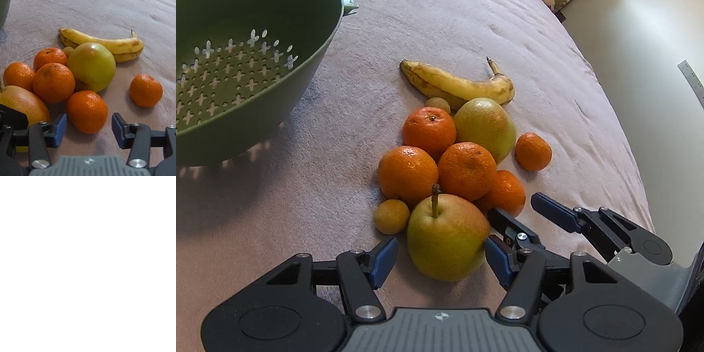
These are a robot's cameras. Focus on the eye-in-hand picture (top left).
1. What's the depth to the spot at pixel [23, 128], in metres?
Roughly 0.126 metres
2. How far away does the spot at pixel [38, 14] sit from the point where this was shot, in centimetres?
Roughly 32.6 centimetres
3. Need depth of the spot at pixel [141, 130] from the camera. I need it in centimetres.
Roughly 9.5 centimetres
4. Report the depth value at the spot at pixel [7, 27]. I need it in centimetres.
Roughly 28.1 centimetres
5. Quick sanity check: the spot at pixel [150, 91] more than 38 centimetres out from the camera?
No
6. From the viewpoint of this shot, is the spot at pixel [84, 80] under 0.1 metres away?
No
